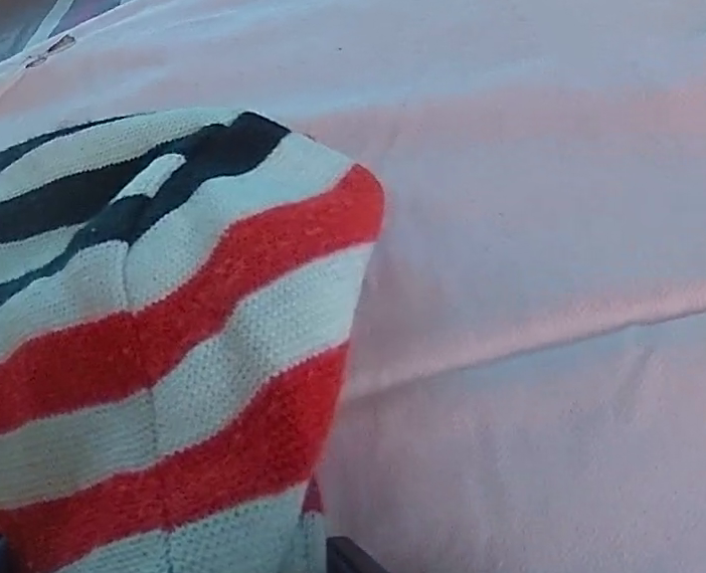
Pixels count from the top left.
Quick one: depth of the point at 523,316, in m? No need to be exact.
Roughly 0.18m.
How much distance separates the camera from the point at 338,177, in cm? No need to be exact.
17cm or so.
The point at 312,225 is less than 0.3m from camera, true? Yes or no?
yes
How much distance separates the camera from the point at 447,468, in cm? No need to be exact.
It's about 16cm away.
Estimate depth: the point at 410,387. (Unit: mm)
I'd estimate 174mm.
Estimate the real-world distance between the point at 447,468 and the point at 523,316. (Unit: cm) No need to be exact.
That's roughly 4cm.
